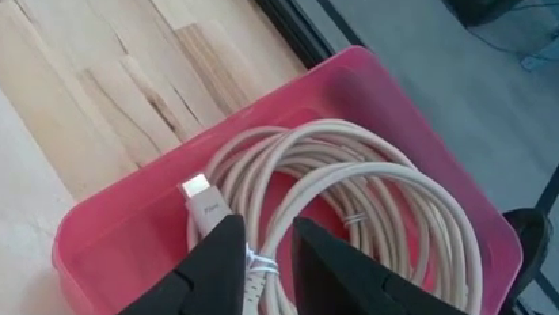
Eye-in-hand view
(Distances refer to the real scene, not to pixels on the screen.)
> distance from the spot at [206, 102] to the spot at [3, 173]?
13.9 cm
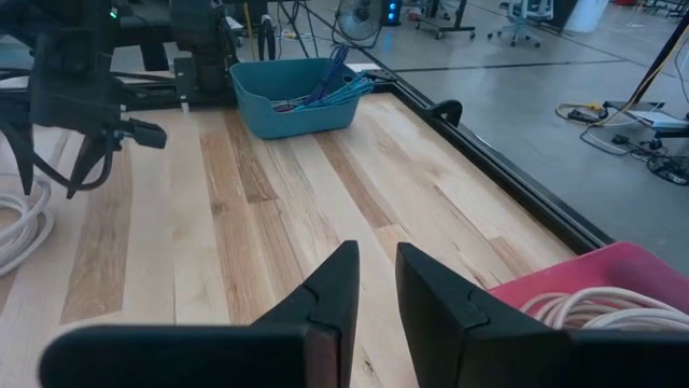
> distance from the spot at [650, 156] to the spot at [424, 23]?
371.9 cm
